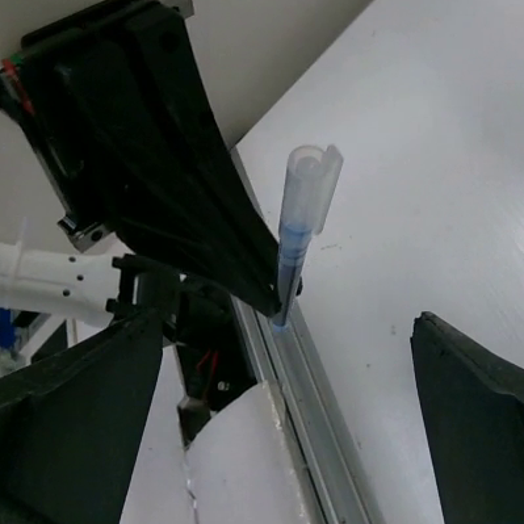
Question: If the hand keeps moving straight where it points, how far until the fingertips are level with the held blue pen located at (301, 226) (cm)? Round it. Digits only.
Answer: 3

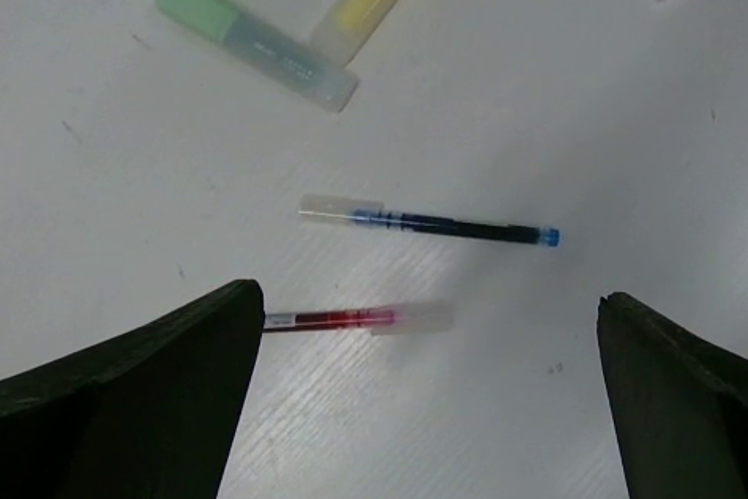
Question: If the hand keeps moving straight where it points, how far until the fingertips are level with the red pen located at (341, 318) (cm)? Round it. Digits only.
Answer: 9

